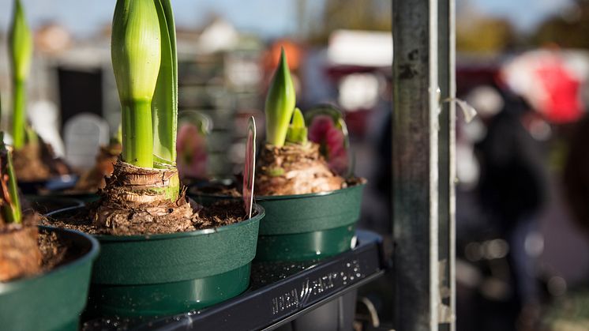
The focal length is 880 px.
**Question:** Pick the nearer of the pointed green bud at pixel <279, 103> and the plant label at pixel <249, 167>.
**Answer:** the plant label

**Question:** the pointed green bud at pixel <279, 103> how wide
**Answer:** 0.021 metres

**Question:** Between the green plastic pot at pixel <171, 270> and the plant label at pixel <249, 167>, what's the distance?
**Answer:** 0.094 metres

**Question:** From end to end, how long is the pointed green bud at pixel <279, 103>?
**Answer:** 0.075 metres

